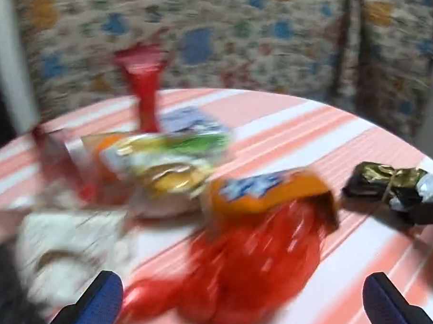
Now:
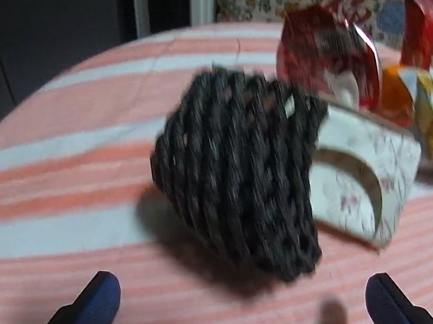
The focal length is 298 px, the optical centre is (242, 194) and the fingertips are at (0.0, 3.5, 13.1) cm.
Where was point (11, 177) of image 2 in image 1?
out of view
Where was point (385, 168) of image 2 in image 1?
[99, 245]
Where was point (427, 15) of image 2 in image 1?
[136, 74]
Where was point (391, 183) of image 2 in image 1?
[106, 255]
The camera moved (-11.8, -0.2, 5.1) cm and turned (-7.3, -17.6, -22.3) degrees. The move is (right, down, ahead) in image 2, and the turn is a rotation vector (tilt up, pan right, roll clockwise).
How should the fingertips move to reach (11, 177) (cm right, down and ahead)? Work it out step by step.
Same point in image 1: out of view, so can't triangulate
Estimated depth ≈ 16.6 cm
Right of the camera ≈ -16.6 cm
Down from the camera ≈ -1.2 cm
Offset = (right, down, depth) - fingertips = (-16.6, -1.2, 16.6) - (0.0, 3.5, 13.1) = (-16.6, -4.7, 3.5) cm
Between the fingers? no
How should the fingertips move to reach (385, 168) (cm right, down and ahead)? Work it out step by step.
Same point in image 1: (99, 245)
Lens distortion: too large to triangulate
Estimated depth ≈ 13.9 cm
Right of the camera ≈ 7.3 cm
Down from the camera ≈ -1.3 cm
Offset = (right, down, depth) - fingertips = (7.3, -1.3, 13.9) - (0.0, 3.5, 13.1) = (7.3, -4.8, 0.8) cm
Between the fingers? no
